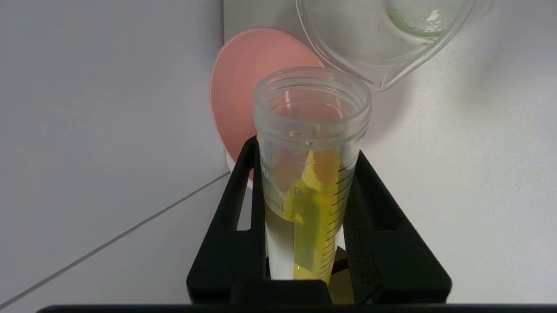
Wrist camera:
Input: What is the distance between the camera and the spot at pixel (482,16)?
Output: Measured from the camera, the spot at pixel (482,16) is 184 millimetres away.
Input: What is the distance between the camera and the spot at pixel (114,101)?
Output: Measured from the camera, the spot at pixel (114,101) is 265 millimetres away.
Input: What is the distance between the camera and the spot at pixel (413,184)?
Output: Measured from the camera, the spot at pixel (413,184) is 263 millimetres away.
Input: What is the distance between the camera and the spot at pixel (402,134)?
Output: Measured from the camera, the spot at pixel (402,134) is 251 millimetres away.
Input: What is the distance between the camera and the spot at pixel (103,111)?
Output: Measured from the camera, the spot at pixel (103,111) is 261 millimetres away.
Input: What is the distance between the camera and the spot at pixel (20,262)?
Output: Measured from the camera, the spot at pixel (20,262) is 260 millimetres away.
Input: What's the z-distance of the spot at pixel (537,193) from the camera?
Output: The distance from the camera to the spot at pixel (537,193) comes out to 204 millimetres.
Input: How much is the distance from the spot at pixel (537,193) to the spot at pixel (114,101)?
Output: Going straight from the spot at pixel (537,193) to the spot at pixel (114,101) covers 359 millimetres.
